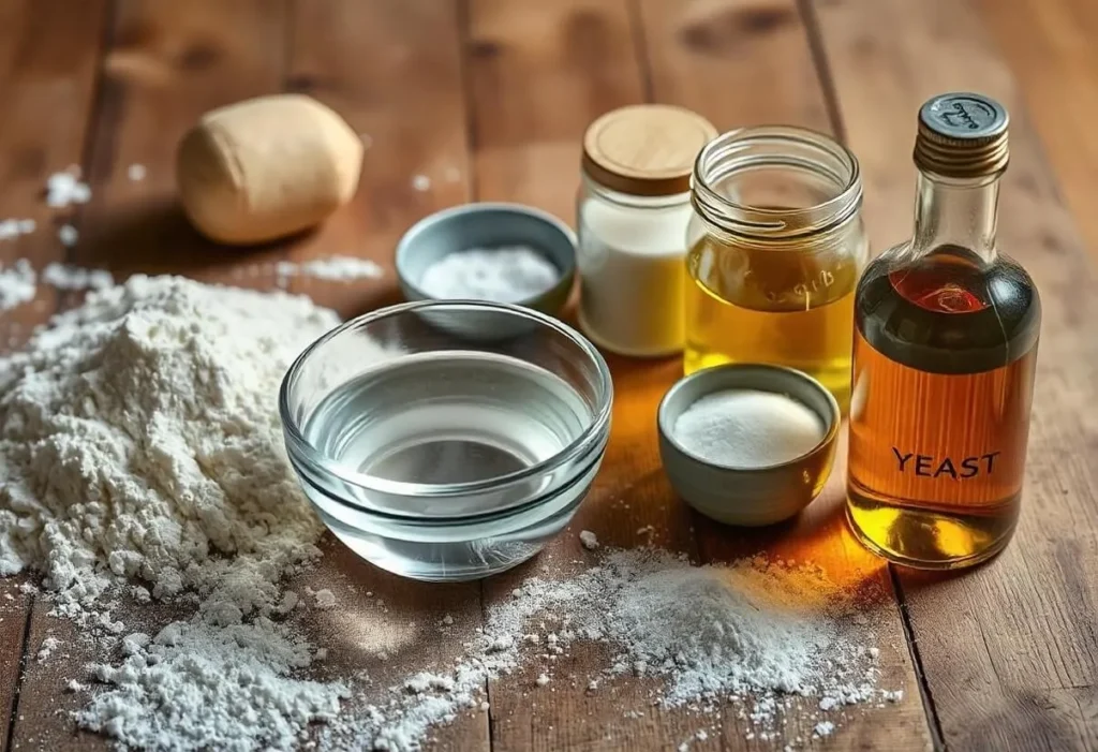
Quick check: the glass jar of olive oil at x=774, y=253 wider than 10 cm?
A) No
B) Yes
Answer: A
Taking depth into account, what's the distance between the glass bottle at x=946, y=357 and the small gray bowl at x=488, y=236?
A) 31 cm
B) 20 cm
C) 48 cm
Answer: A
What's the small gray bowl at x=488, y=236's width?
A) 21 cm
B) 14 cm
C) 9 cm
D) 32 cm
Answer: C
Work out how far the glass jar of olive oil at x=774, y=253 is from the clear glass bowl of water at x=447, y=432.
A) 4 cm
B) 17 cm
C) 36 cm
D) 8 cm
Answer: B
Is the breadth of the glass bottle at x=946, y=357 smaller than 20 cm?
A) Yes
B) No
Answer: A
